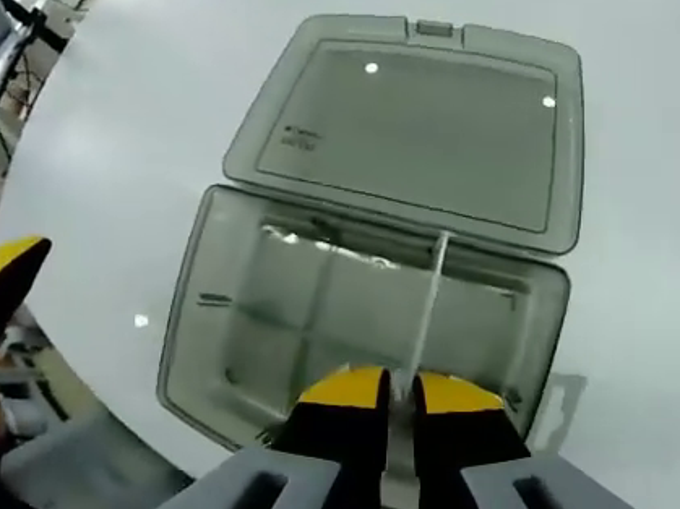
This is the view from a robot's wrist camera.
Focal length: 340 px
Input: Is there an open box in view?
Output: yes
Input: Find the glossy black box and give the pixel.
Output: glossy black box not visible
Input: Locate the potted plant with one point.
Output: potted plant not found
